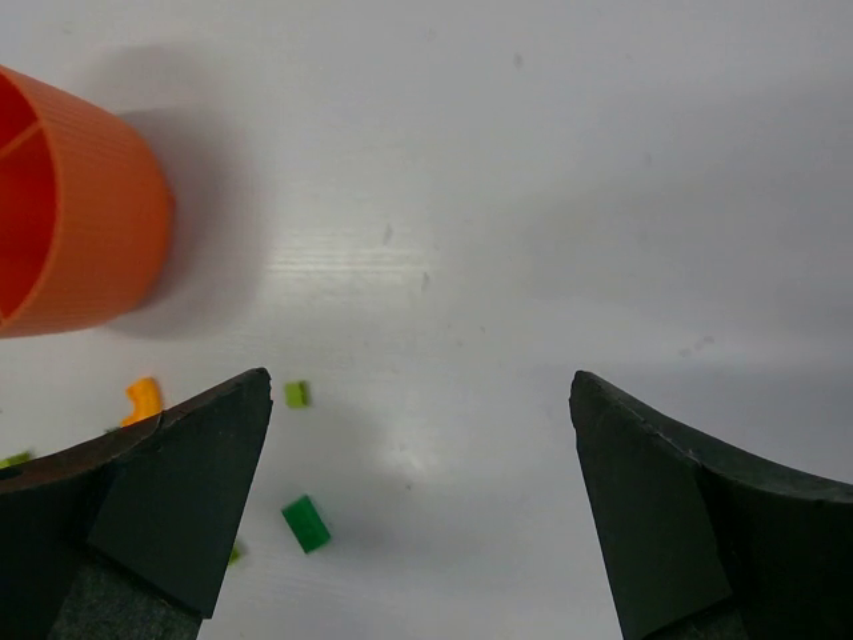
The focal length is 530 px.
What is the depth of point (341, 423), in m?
0.323
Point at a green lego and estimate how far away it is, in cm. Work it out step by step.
Position in the image: (300, 514)
Edge pixels: (293, 501), (319, 547)
Size in pixels = sqrt((319 - 293)**2 + (547 - 501)**2) = 53 px
True size ~ 3.3 cm
Depth = focal length * true size / size in pixels = 530 * 3.3 / 53 = 33.0 cm
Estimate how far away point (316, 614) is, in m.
0.333
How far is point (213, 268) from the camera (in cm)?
33.9
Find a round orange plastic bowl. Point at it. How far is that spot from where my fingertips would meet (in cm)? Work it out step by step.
Where the fingertips would meet: at (418, 382), depth ~ 14.9 cm
Round orange plastic bowl: at (84, 190), depth ~ 26.1 cm
Forward = object depth - fingertip depth = 26.1 - 14.9 = 11.2 cm
Right of the fingertips ~ -17.2 cm
Down from the fingertips ~ -8.3 cm
Straight-line distance = sqrt(forward**2 + right**2 + down**2) = sqrt(11.2**2 + (-17.2)**2 + (-8.3)**2) = 22.1 cm
